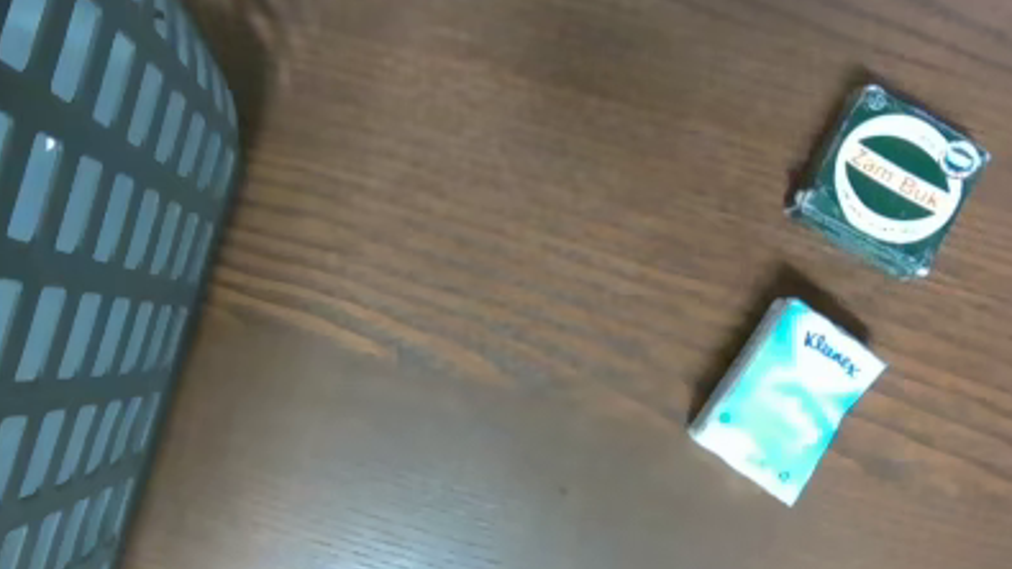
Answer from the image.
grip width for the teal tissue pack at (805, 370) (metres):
0.049
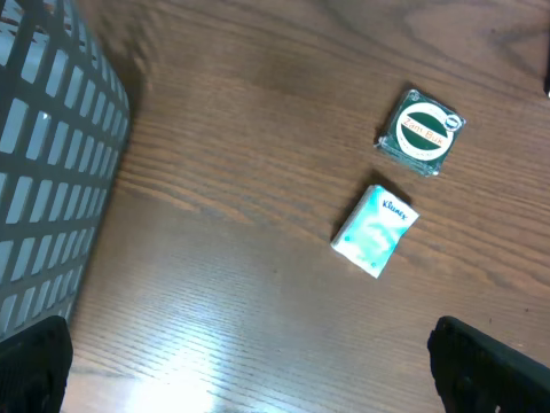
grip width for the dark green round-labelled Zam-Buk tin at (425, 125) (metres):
0.063
